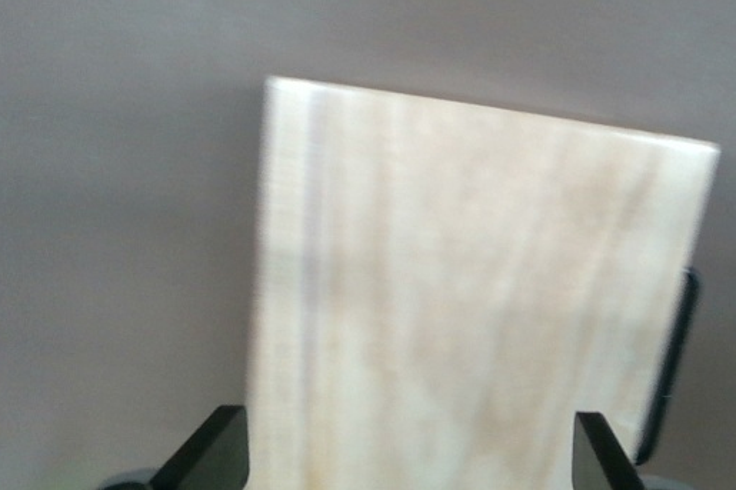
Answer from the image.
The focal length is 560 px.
The gap between the jaw tips and the box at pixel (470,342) is about 189 mm.
